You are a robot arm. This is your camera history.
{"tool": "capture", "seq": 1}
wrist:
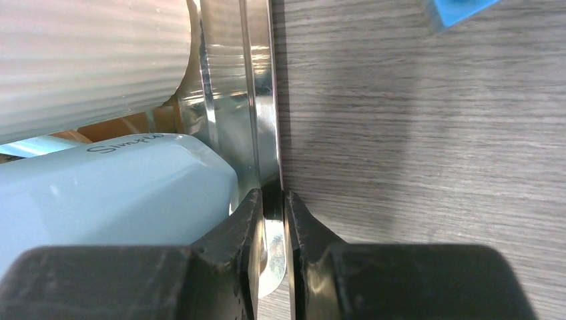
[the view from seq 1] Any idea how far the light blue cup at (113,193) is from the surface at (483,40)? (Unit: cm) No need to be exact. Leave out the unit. 13
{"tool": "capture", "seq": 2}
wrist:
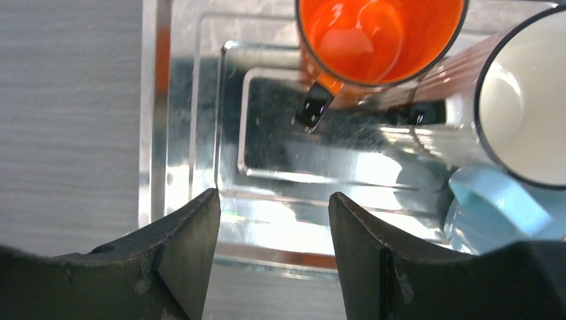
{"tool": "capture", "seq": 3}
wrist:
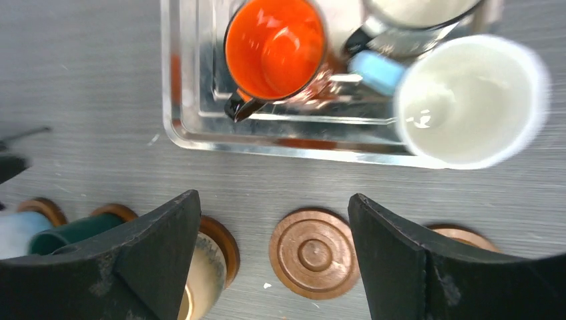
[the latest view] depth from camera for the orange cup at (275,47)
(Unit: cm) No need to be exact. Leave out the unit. 30
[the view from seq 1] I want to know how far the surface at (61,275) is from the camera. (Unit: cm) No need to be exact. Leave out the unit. 3
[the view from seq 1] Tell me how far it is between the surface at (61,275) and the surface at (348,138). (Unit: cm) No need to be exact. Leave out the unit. 11
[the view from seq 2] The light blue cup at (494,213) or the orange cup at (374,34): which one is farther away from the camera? orange cup
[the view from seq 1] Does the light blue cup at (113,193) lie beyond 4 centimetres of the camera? Yep.
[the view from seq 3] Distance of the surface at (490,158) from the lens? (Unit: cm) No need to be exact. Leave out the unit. 18
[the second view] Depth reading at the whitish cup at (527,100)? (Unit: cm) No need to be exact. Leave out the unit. 21
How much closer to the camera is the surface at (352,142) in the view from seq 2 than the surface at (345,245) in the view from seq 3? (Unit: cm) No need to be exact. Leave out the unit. 8
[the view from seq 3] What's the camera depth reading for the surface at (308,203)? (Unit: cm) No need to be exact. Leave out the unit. 34
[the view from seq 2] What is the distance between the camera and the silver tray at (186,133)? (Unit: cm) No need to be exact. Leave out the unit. 26
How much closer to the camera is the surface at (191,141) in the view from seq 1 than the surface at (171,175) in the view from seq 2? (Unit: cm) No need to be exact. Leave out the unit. 13
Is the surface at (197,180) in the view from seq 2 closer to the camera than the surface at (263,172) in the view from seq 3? Yep.
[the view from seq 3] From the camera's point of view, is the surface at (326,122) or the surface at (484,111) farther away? surface at (326,122)
